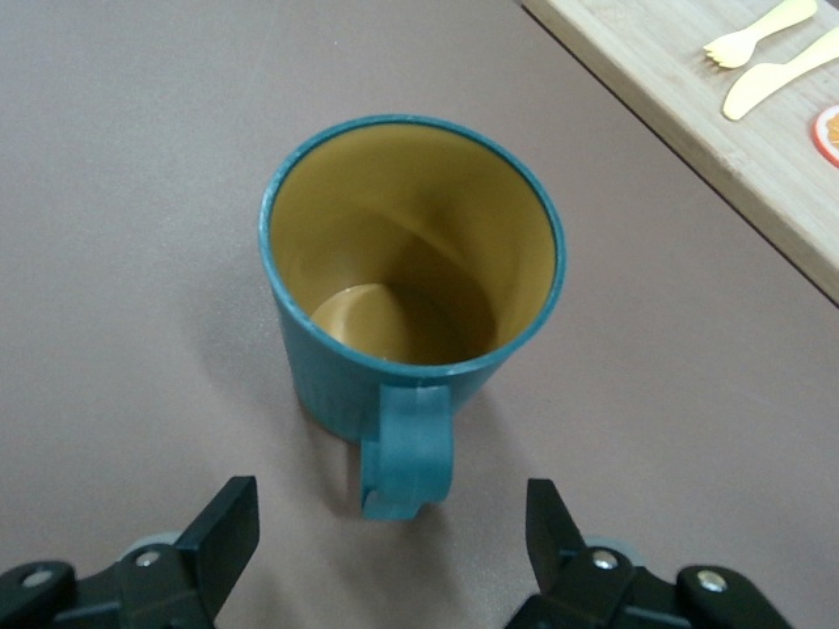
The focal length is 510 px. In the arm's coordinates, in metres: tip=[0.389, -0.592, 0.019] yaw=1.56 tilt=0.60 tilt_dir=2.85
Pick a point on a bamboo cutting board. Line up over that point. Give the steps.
Bamboo cutting board: at (639, 46)
Where the gripper would land: (391, 512)
Offset right in the picture ≈ 0.162 m
Offset up in the picture ≈ 0.293 m
Picture right, in the arm's axes = (cos(yaw), sin(yaw)) = (cos(1.56), sin(1.56)) = (0.011, 1.000)
Picture up, in the arm's axes = (-sin(yaw), cos(yaw)) = (-1.000, 0.011)
Move = offset right × picture right + offset up × picture up = 0.162 × (0.011, 1.000) + 0.293 × (-1.000, 0.011) = (-0.291, 0.165) m
Goal = tip + move = (0.389, -0.592) + (-0.291, 0.165) = (0.098, -0.427) m
Length of the move = √((-0.291)² + 0.165²) = 0.335 m
Lined up before moving (within 0.02 m)? 0.335 ≥ 0.02, so no
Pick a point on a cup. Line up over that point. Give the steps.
Cup: at (412, 243)
Where the gripper would land: (391, 512)
Offset right in the picture ≈ 0.006 m
Offset up in the picture ≈ 0.101 m
Picture right, in the arm's axes = (cos(yaw), sin(yaw)) = (cos(1.56), sin(1.56)) = (0.011, 1.000)
Picture up, in the arm's axes = (-sin(yaw), cos(yaw)) = (-1.000, 0.011)
Move = offset right × picture right + offset up × picture up = 0.006 × (0.011, 1.000) + 0.101 × (-1.000, 0.011) = (-0.101, 0.007) m
Goal = tip + move = (0.389, -0.592) + (-0.101, 0.007) = (0.288, -0.585) m
Length of the move = √((-0.101)² + 0.007²) = 0.101 m
Lined up before moving (within 0.02 m)? 0.101 ≥ 0.02, so no
